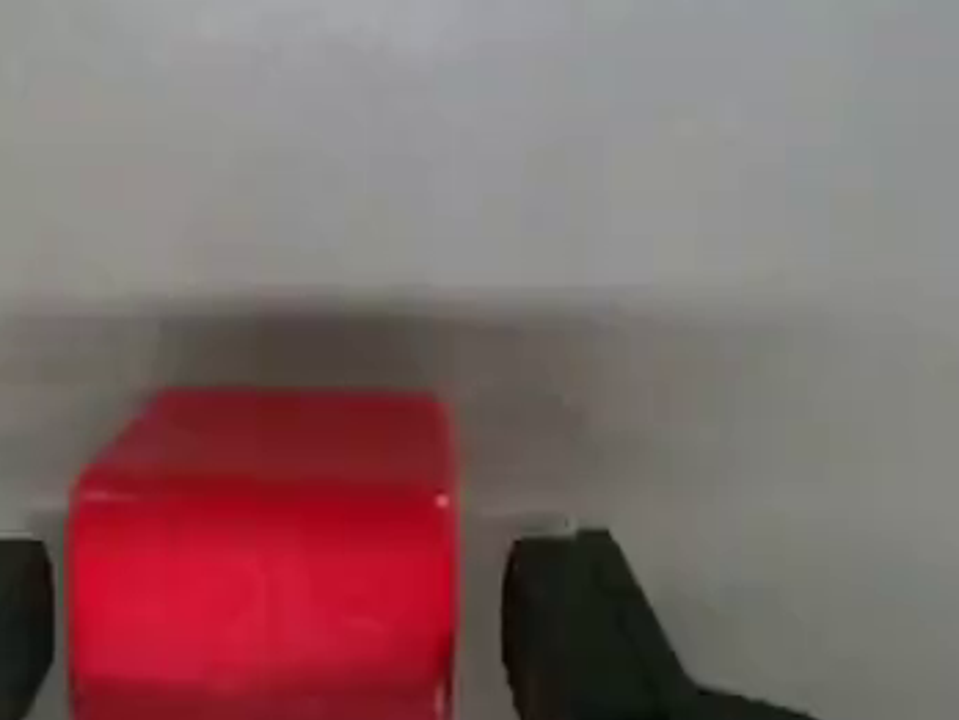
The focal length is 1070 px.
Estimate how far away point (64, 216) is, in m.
0.176
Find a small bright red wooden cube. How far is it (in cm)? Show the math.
Pixel: (263, 533)
Edge pixels: (70, 611), (453, 625)
Apparent size = sqrt((453 - 70)**2 + (625 - 611)**2) = 383 px
Actual size ~ 4.4 cm
Depth = focal length * actual size / apparent size = 1070 * 4.4 / 383 = 12.3 cm
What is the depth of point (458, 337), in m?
0.174
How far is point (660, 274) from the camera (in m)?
0.172
